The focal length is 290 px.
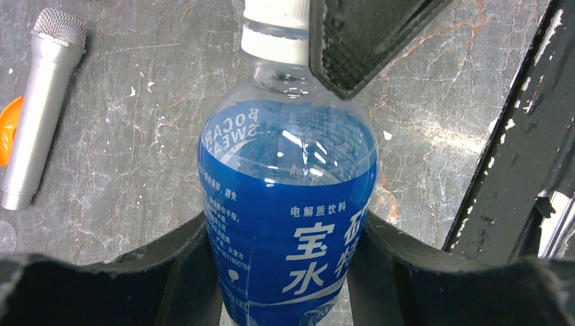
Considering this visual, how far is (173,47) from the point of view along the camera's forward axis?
0.317 meters

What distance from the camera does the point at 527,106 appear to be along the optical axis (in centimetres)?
22.7

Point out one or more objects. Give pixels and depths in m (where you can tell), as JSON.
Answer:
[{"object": "white cap", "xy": [276, 11]}, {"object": "silver cylinder", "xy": [36, 109], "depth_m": 0.326}, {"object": "small clear blue-labelled plastic bottle", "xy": [287, 176]}, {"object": "grey veined worktop", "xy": [135, 102], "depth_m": 0.327}]

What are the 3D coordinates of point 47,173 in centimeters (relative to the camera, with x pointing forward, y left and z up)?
(35.6, 30.0, -1.2)

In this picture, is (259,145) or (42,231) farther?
(42,231)

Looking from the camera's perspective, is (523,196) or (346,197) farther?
(523,196)

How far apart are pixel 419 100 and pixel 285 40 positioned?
0.672ft

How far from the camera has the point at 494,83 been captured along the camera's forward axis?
0.234 meters

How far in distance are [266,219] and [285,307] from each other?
0.032 meters

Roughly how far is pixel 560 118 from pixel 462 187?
0.086 m

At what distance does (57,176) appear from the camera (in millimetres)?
352

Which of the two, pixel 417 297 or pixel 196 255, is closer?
pixel 417 297

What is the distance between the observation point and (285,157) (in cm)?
7.6

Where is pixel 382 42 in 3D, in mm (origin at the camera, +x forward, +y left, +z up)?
(61, -19, 26)

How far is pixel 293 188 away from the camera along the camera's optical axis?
0.246ft

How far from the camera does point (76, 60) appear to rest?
33.5cm

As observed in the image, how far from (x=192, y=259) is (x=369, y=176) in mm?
56

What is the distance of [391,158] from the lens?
0.252 m
